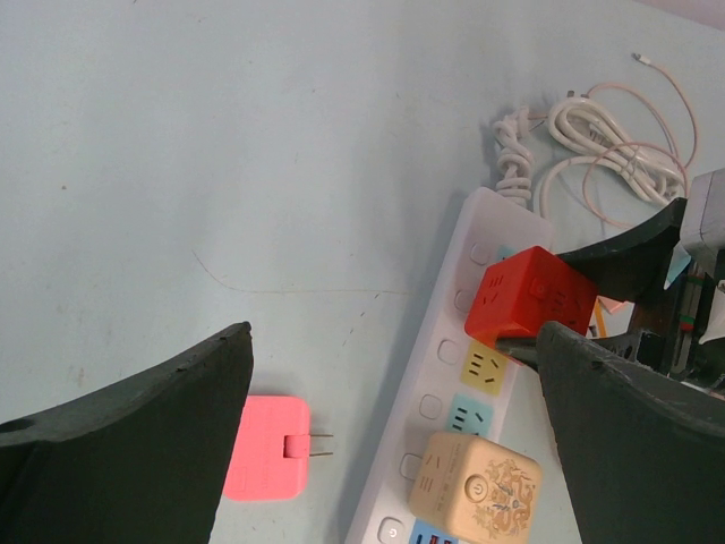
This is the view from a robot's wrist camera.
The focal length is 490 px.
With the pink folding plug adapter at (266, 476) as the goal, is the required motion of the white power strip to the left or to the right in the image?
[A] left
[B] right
A
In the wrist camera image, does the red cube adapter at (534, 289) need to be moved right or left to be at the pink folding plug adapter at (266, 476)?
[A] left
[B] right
A
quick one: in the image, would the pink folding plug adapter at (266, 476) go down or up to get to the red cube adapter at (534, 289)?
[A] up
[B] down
A
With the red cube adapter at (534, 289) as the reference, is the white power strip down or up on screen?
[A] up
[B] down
B
